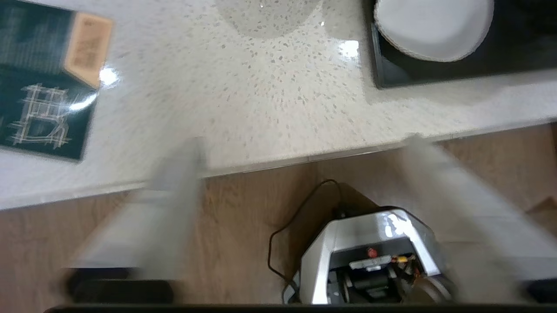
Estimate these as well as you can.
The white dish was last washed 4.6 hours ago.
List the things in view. A speckled counter, a dark green card-like item, a white dish, a black tray, two gripper fingers, a device with exposed parts, a black cable and a brown floor.
Distance, the point at column 473, row 58 to the dark green card seen at column 39, row 104 (millimeters)? Return JSON. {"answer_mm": 405}
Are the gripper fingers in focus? No, they're blurry.
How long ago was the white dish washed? 4.6 hours ago
Quick one: depth of the point at column 53, row 187 (millimeters)? Return JSON. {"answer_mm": 251}
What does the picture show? A gripper's blurry fingers hang over the edge of a speckled white counter holding a dark green item and a white dish on a black tray, with a partly open device with a cable below.
